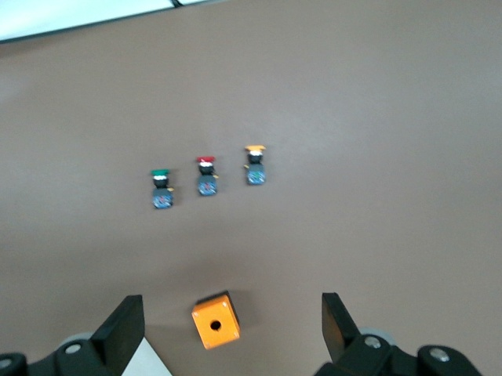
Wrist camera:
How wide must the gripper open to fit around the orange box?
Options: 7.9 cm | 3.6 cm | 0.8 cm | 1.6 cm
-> 7.9 cm
